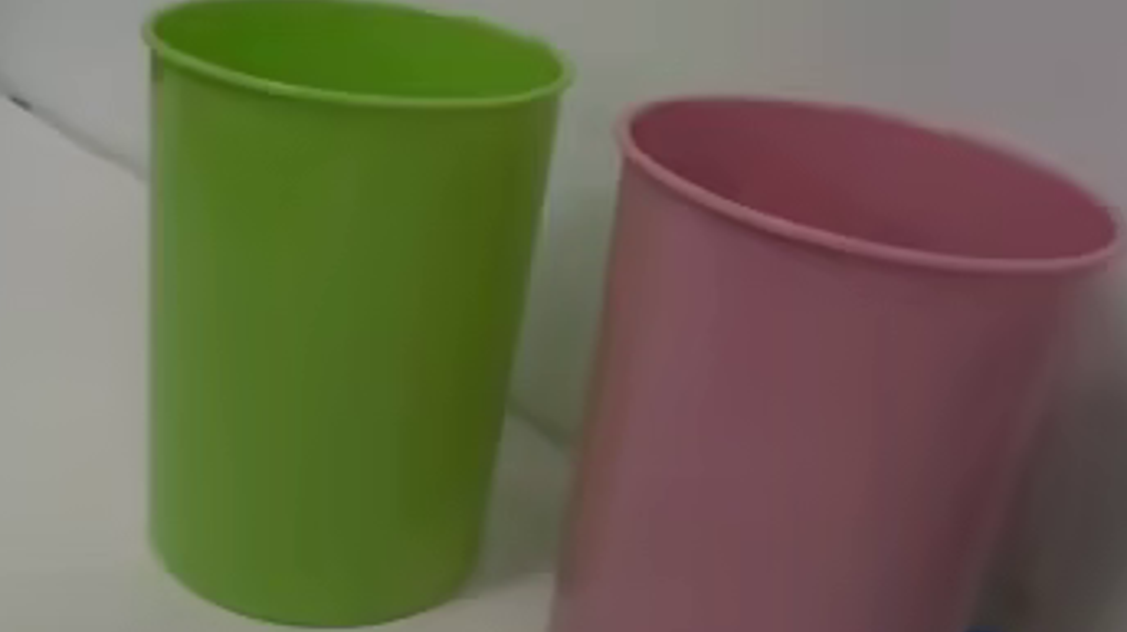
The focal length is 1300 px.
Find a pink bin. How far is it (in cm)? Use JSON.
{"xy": [823, 476], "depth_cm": 38.6}
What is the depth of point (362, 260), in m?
0.449
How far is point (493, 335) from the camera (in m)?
0.496
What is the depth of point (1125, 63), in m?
0.444
